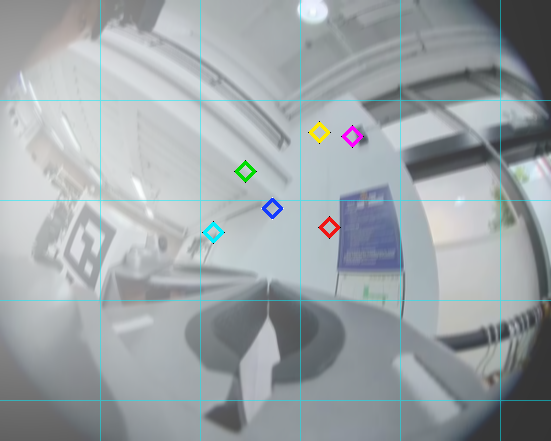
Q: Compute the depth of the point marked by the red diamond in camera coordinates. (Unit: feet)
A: about 2.4 ft
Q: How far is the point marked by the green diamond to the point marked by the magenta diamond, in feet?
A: about 3.4 ft
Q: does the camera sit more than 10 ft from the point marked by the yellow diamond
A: nope
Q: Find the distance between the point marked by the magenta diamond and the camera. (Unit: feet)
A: about 3.2 ft
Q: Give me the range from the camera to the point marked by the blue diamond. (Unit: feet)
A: about 4.4 ft
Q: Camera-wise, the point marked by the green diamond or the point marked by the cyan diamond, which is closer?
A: the point marked by the green diamond
